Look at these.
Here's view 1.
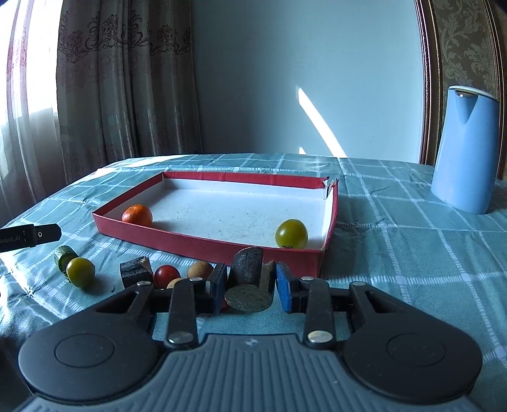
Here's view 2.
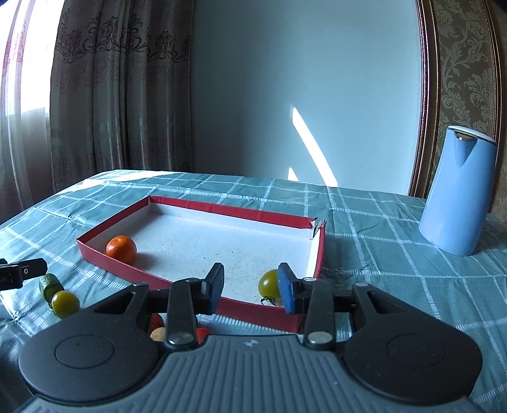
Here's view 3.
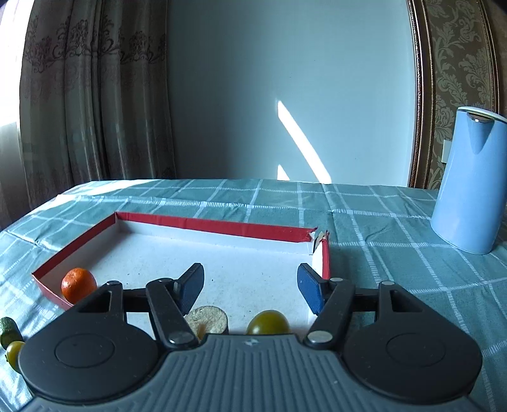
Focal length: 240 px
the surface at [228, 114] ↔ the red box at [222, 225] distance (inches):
36.6
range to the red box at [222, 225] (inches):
12.2
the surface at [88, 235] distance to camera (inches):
11.4
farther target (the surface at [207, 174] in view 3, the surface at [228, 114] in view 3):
surface at [207, 174] in view 3
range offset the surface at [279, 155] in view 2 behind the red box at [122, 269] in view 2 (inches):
36.4
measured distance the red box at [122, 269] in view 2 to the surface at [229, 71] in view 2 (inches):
47.1
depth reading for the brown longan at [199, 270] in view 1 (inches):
8.0
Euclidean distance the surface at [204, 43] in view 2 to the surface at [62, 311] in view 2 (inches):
56.1
